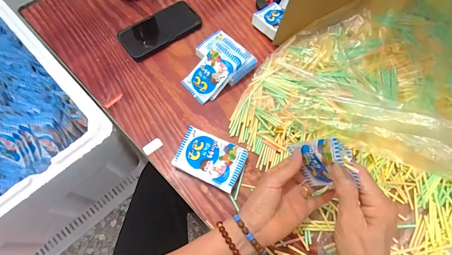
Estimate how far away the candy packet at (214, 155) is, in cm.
44.4
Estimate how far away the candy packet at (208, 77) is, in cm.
50.1
